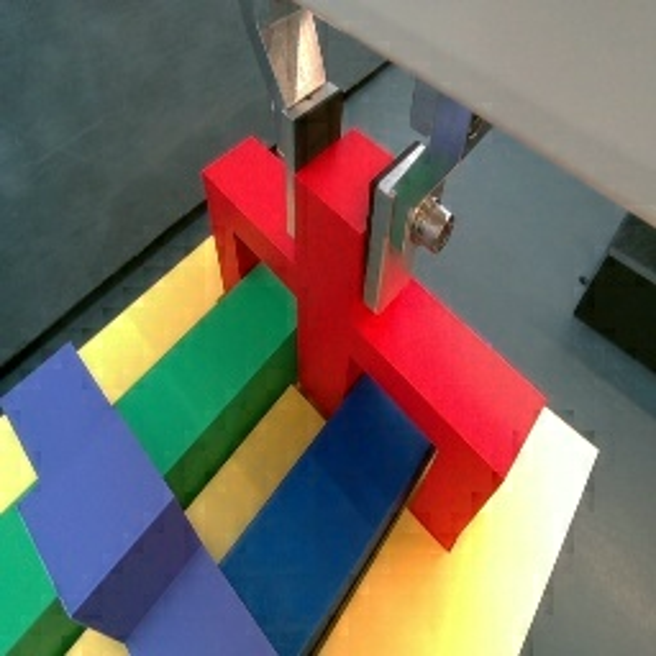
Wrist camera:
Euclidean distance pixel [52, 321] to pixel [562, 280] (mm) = 386
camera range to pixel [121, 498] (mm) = 107
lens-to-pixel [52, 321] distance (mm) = 286
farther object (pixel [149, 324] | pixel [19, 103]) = pixel [19, 103]
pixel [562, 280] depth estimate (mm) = 315
